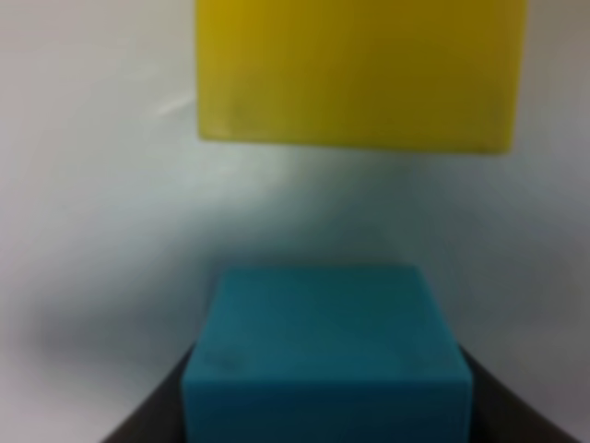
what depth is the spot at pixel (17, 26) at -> Close to 12.4 centimeters.
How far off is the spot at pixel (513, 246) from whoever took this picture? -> Around 13.1 centimeters.
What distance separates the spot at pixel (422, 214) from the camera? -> Around 13.1 centimeters.
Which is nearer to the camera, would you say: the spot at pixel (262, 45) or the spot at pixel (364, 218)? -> Should be the spot at pixel (262, 45).
